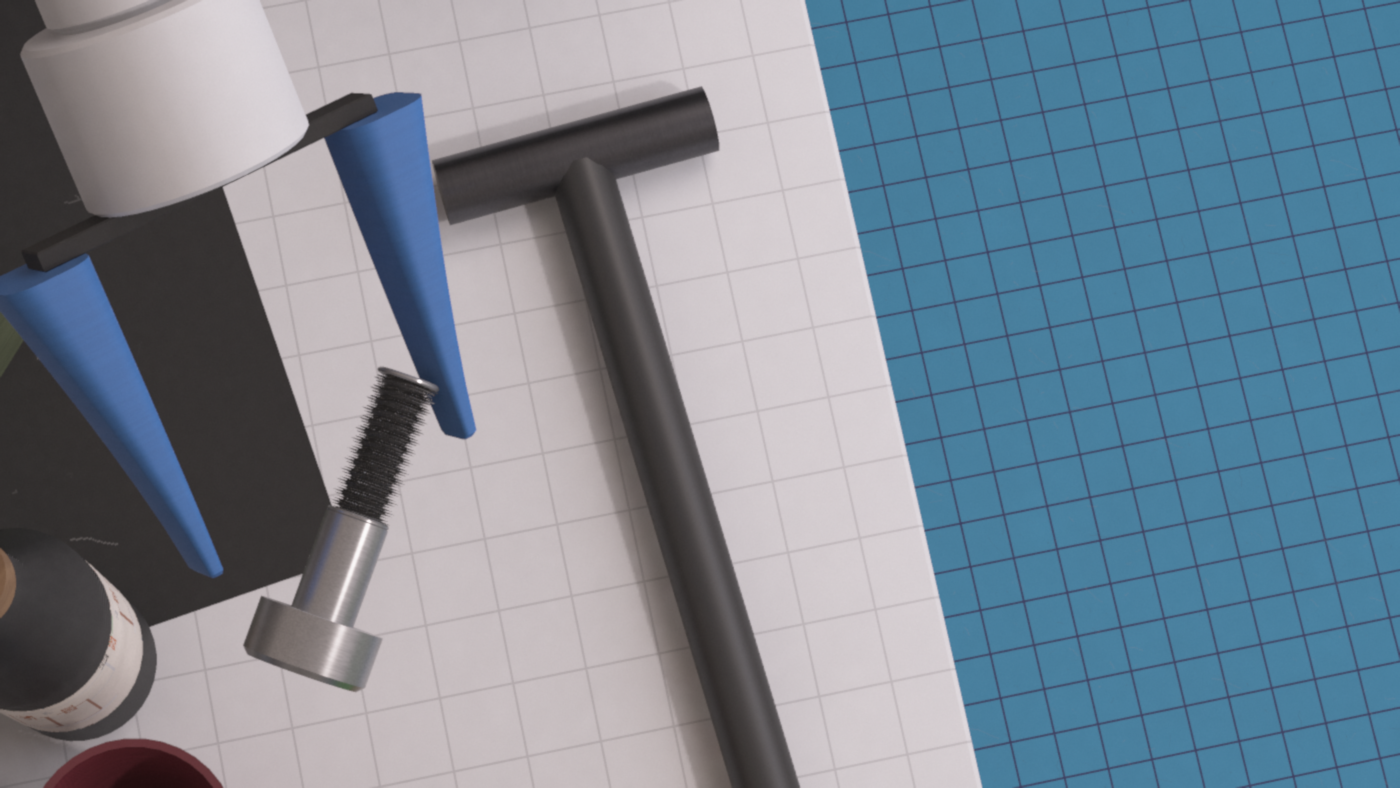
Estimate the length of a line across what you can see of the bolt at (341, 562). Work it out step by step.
Actual size: about 9.3 cm
Endpoints: (301, 674), (409, 375)
Apparent size = sqrt((409 - 301)^2 + (674 - 375)^2) = 318 px
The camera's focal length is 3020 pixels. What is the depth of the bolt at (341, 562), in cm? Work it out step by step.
Depth = focal length * actual size / apparent size = 3020 * 9.3 / 318 = 88.3 cm
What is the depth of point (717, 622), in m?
1.139
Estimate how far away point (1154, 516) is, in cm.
205.5
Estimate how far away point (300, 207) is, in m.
1.191
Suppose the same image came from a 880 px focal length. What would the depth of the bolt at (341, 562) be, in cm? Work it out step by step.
Depth = focal length * actual size / apparent size = 880 * 9.3 / 318 = 25.7 cm
